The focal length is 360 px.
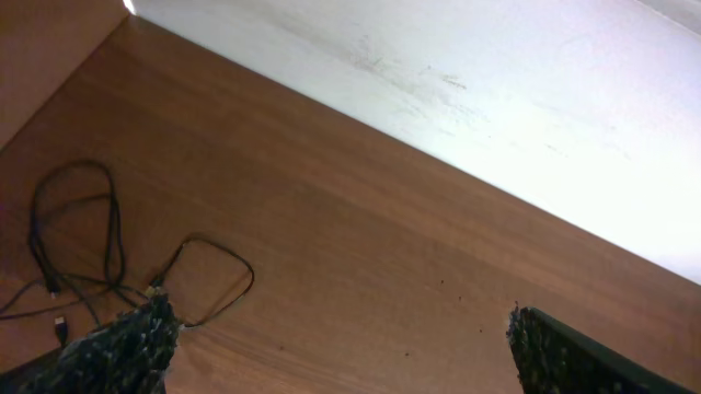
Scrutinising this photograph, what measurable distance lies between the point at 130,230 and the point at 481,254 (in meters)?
0.545

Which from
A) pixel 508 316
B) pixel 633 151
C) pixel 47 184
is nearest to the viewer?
pixel 47 184

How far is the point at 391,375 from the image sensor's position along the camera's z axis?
505 millimetres

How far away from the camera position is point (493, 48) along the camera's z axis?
0.442m

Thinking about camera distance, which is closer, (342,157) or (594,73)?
(594,73)

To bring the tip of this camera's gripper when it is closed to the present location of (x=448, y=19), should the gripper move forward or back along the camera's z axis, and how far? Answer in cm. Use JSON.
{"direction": "forward", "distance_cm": 33.4}

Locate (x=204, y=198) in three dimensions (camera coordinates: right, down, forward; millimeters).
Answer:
(-217, 2, 522)

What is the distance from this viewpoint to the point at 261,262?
1.682ft

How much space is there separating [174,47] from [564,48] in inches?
23.00

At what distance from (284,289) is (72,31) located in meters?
0.477

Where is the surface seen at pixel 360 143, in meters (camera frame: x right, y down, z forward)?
(0.016, -0.095, 0.629)

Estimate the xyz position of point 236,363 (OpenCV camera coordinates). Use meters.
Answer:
(-0.150, 0.217, 0.460)

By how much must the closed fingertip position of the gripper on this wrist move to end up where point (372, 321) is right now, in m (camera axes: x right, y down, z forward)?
(0.032, 0.149, 0.430)

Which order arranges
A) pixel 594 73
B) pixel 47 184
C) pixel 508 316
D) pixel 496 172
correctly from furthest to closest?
1. pixel 496 172
2. pixel 508 316
3. pixel 47 184
4. pixel 594 73

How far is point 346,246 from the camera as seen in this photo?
1.822ft

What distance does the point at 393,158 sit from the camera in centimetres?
63.7

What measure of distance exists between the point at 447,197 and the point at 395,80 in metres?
0.229

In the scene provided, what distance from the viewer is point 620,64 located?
407 millimetres

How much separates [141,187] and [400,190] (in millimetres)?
399

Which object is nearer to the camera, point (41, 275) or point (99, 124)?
point (41, 275)

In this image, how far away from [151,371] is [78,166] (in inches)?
20.95

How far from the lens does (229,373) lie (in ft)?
1.490

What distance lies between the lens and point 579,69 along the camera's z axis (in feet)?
1.402

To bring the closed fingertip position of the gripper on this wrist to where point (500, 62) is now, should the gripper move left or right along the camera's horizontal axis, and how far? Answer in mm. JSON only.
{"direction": "right", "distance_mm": 192}

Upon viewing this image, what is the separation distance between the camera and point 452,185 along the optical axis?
65.0 cm

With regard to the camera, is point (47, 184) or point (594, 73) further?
point (47, 184)

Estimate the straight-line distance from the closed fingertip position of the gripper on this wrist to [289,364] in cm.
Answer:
43.4
